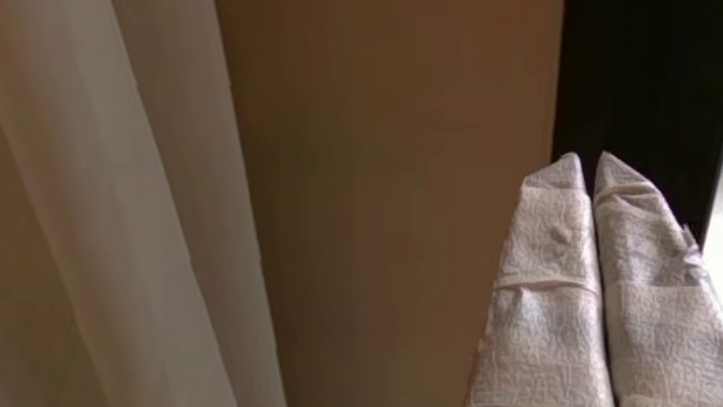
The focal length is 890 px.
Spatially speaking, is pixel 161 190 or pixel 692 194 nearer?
pixel 161 190

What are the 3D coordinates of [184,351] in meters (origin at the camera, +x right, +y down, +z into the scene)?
(-0.080, 0.070, 0.431)

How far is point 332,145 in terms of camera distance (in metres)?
0.478

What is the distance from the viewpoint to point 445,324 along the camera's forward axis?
0.535 m

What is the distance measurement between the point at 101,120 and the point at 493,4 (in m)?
0.178

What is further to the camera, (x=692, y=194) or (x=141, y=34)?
(x=692, y=194)

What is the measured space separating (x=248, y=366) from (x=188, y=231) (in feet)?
0.299

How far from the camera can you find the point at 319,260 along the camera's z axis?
1.722ft

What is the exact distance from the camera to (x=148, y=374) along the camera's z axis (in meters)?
0.421

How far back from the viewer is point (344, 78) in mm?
453

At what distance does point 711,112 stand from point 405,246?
0.236 meters

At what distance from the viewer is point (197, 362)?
44.0 cm

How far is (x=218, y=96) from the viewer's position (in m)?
0.409

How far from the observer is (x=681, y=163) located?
60.3 cm

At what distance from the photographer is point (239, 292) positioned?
45.4 centimetres

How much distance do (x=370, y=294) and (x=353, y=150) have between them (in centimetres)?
9.9

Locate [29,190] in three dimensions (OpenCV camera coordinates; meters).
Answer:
(-0.124, -0.004, 0.364)

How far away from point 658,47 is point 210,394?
1.128 feet

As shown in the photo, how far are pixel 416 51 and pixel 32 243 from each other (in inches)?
7.43

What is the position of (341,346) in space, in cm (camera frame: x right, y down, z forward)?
(-1.0, 9.1, 56.2)
